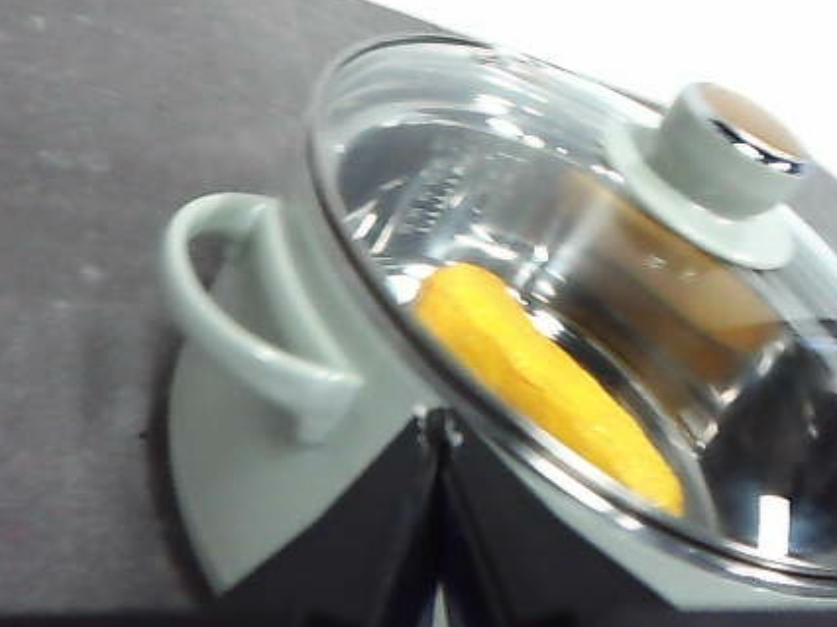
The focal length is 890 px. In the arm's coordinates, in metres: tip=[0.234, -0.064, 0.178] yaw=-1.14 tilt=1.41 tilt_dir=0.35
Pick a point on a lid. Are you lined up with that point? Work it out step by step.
Lid: at (619, 297)
Where the gripper would land if lowered straight down: below the image
Offset right in the image ≈ 0.131 m
Offset up in the image ≈ 0.233 m
Image right, in the arm's axes = (cos(yaw), sin(yaw)) = (cos(-1.14), sin(-1.14)) = (0.418, -0.909)
Image up, in the arm's axes = (-sin(yaw), cos(yaw)) = (0.909, 0.418)
Move = offset right × image right + offset up × image up = 0.131 × (0.418, -0.909) + 0.233 × (0.909, 0.418) = (0.267, -0.022) m
New position = tip + move = (0.234, -0.064) + (0.267, -0.022) = (0.501, -0.086) m
Length of the move = √(0.267² + (-0.022)²) = 0.268 m
Lined up (within 0.02 m)? 0.268 ≥ 0.02, so no
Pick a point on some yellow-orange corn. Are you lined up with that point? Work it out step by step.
Yellow-orange corn: at (541, 378)
Where the gripper would land if lowered straight down: below the image
Offset right in the image ≈ 0.084 m
Offset up in the image ≈ 0.154 m
Image right, in the arm's axes = (cos(yaw), sin(yaw)) = (cos(-1.14), sin(-1.14)) = (0.418, -0.909)
Image up, in the arm's axes = (-sin(yaw), cos(yaw)) = (0.909, 0.418)
Move = offset right × image right + offset up × image up = 0.084 × (0.418, -0.909) + 0.154 × (0.909, 0.418) = (0.175, -0.012) m
New position = tip + move = (0.234, -0.064) + (0.175, -0.012) = (0.409, -0.076) m
Length of the move = √(0.175² + (-0.012)²) = 0.175 m
Lined up (within 0.02 m)? 0.175 ≥ 0.02, so no
